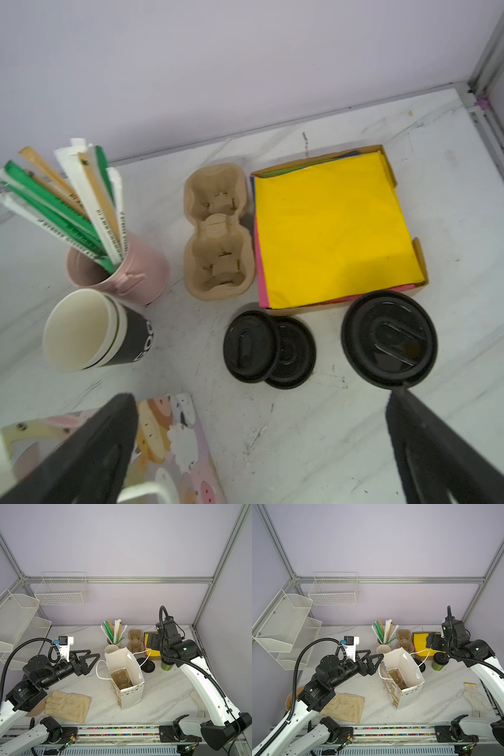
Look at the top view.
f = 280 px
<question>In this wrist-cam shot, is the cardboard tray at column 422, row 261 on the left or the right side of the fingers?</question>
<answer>right</answer>
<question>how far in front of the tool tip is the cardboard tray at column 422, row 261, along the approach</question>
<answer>0.25 m</answer>
